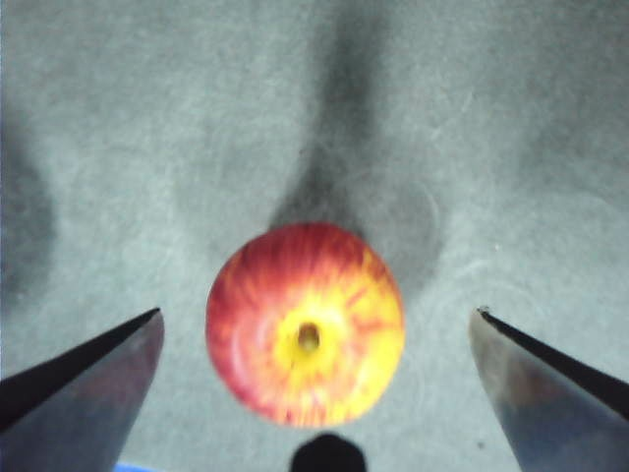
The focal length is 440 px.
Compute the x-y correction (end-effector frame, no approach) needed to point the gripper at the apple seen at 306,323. 0.2 in left, 0.4 in down
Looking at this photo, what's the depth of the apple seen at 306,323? 5.9 in
